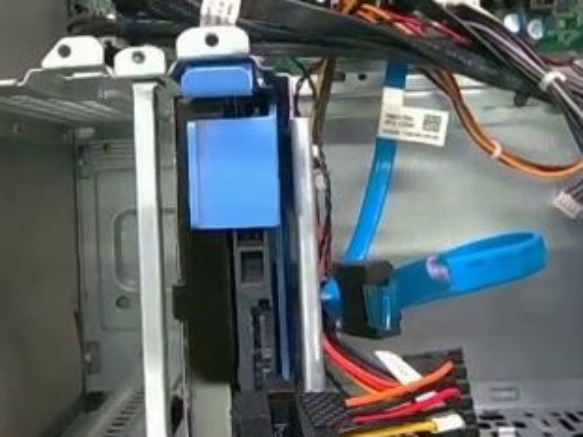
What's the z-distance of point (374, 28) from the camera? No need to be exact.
24 cm.
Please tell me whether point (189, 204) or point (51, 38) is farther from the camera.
Point (51, 38).
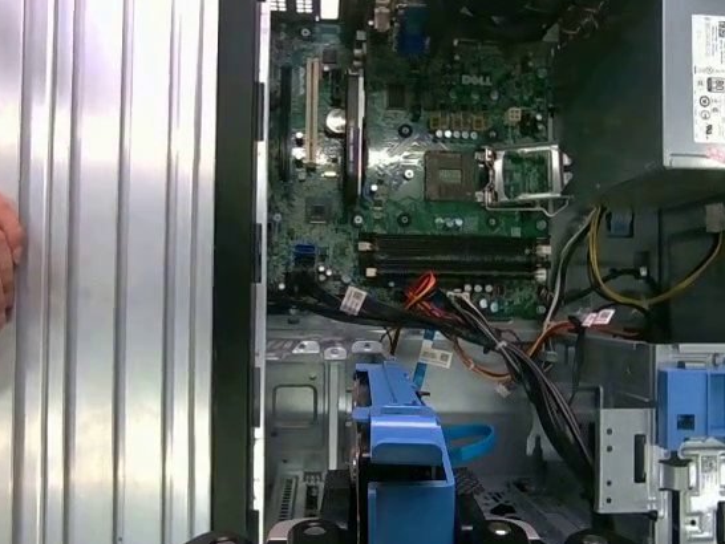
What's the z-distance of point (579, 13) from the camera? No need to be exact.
41 cm.
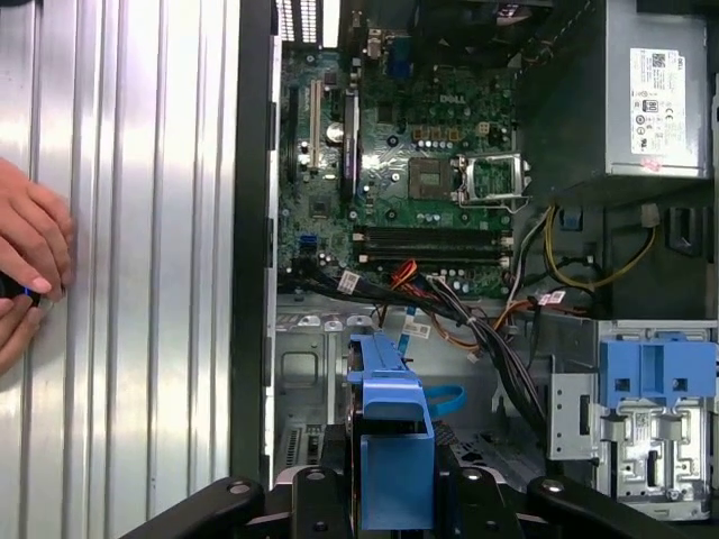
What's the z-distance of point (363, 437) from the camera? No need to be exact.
12 cm.
